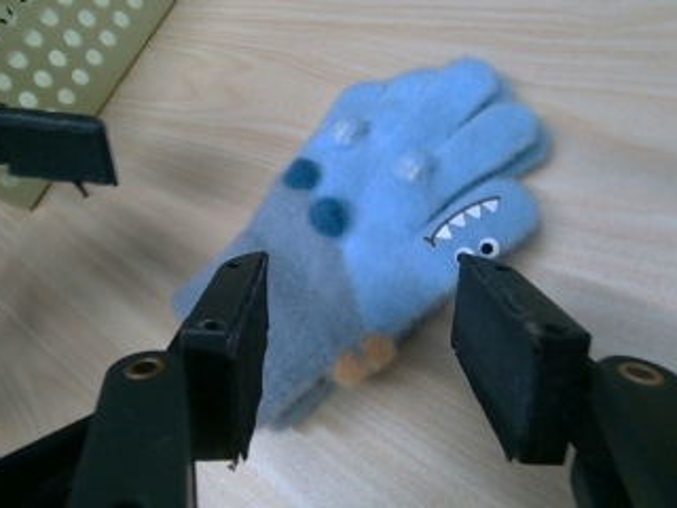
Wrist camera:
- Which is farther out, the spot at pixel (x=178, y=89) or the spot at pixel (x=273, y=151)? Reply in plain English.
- In this photo, of the spot at pixel (x=178, y=89) and the spot at pixel (x=273, y=151), the more distant one is the spot at pixel (x=178, y=89).
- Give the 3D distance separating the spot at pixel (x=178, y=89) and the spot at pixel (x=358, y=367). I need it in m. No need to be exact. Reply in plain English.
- The actual distance between the spot at pixel (x=178, y=89) and the spot at pixel (x=358, y=367) is close to 0.20 m.
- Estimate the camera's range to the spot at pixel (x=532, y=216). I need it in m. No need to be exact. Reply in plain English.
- In this image, the depth of the spot at pixel (x=532, y=216) is roughly 0.14 m.
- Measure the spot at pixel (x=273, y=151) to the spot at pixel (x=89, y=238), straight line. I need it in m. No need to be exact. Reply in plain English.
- The direct distance between the spot at pixel (x=273, y=151) and the spot at pixel (x=89, y=238) works out to 0.12 m.
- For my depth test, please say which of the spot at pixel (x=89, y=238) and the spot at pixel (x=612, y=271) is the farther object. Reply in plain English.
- From the camera's viewpoint, the farther of the spot at pixel (x=89, y=238) and the spot at pixel (x=612, y=271) is the spot at pixel (x=89, y=238).
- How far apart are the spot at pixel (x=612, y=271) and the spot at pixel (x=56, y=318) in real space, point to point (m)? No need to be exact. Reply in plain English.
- The actual distance between the spot at pixel (x=612, y=271) and the spot at pixel (x=56, y=318) is close to 0.24 m.
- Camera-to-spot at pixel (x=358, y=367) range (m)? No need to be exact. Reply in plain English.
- In this image, the depth of the spot at pixel (x=358, y=367) is roughly 0.13 m.
